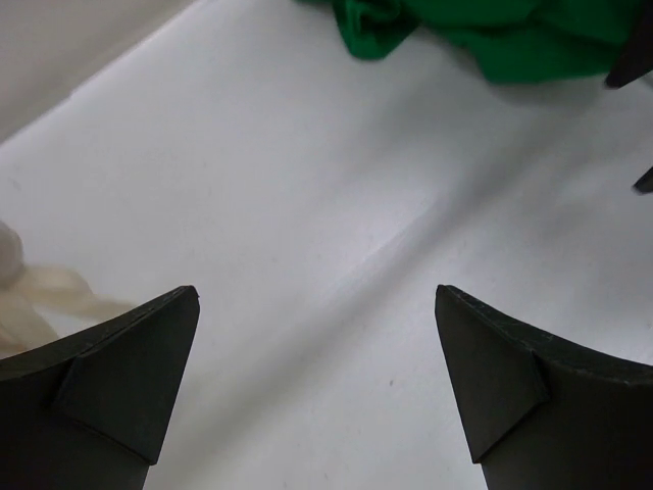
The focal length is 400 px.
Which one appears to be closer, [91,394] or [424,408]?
[91,394]

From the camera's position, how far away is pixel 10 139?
45.7 centimetres

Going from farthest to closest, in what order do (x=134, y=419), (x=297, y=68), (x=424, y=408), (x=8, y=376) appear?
(x=297, y=68) > (x=424, y=408) > (x=134, y=419) > (x=8, y=376)

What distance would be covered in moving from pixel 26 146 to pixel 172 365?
1.524 ft

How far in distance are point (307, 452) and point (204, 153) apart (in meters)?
0.304

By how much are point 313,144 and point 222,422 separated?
272mm

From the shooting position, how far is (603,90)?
0.394 m

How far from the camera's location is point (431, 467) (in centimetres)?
29.6

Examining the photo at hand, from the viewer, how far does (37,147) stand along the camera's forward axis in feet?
1.470

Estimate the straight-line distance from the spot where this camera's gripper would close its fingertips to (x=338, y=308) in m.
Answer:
0.199

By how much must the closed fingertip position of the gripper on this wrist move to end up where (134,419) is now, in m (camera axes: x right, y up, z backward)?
(-0.045, -0.028, 0.046)

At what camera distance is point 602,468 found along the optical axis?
0.064 meters

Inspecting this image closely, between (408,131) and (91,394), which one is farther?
(408,131)

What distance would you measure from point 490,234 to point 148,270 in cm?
31.8

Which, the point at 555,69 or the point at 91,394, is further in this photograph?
the point at 555,69

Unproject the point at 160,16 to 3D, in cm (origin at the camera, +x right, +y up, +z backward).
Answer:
(-21.7, 30.0, -50.7)

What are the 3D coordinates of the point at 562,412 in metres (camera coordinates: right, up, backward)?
(0.041, -0.029, -0.070)

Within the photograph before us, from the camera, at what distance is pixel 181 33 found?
0.489 m

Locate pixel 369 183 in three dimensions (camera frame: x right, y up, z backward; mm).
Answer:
(39, 65, -385)

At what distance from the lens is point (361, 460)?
0.992 feet

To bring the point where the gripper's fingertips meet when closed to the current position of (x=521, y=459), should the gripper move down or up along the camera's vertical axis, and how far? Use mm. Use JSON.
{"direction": "down", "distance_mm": 29}

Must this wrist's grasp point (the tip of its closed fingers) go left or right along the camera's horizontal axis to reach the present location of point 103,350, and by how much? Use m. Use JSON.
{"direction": "left", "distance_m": 0.045}

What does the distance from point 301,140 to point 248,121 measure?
2.57 inches

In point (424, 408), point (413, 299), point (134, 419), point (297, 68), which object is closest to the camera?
point (134, 419)

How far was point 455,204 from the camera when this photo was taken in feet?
1.206

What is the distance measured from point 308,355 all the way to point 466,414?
0.226m

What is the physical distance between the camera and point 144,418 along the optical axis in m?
0.108
